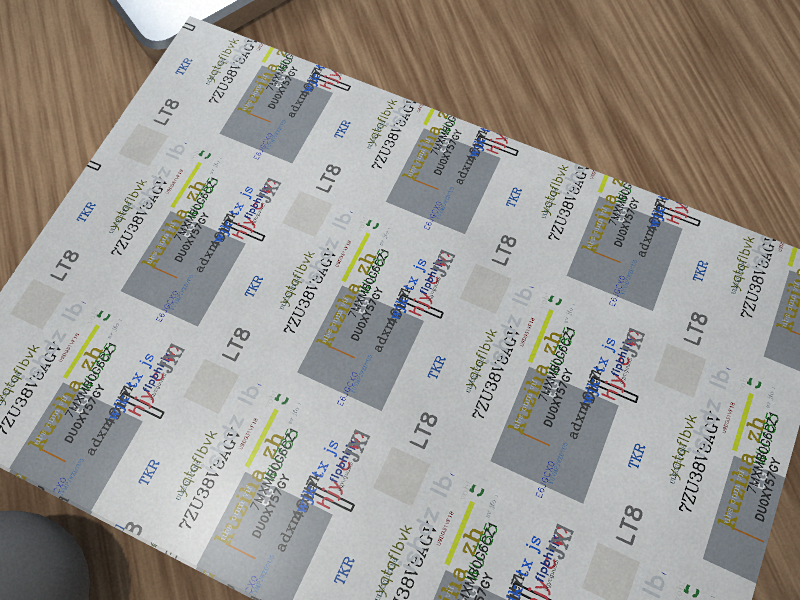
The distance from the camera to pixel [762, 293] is 192 mm.
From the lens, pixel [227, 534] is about 174 mm away.
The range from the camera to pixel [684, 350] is 187 mm.
